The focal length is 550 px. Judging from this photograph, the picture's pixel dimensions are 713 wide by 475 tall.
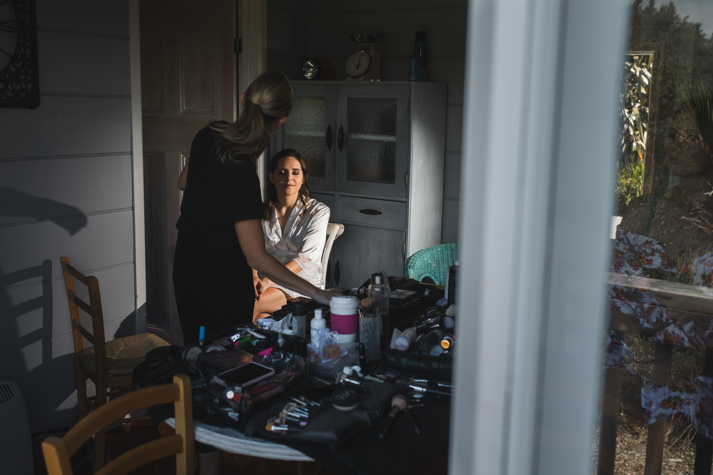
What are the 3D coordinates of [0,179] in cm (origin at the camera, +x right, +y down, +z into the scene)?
(-145, -23, 223)

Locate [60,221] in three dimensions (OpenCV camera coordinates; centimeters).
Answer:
(-133, -7, 246)

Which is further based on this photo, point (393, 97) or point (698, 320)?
point (393, 97)

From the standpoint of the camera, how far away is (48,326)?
2465 mm

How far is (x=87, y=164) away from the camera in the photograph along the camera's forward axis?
253 cm

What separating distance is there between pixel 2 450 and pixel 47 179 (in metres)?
1.10

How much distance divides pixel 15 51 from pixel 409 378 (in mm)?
2023

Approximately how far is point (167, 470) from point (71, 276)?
37.3 inches

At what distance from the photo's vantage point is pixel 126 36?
2.62 m

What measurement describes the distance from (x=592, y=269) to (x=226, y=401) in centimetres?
97

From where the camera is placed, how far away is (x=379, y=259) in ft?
11.6

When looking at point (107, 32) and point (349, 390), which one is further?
point (107, 32)

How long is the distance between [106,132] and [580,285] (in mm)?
2504

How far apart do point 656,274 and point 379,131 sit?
275cm

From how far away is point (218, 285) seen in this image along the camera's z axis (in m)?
2.04

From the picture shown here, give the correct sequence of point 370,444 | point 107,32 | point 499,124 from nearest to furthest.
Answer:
point 499,124 → point 370,444 → point 107,32

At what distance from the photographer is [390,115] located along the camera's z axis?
3.35 meters

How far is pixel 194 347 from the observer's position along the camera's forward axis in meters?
1.58

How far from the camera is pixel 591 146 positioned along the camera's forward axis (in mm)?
591

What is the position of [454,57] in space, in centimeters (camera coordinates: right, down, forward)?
(63, -116, 354)

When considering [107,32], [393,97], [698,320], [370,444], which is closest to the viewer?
[698,320]

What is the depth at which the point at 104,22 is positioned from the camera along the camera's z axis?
252 cm

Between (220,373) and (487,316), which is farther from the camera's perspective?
(220,373)
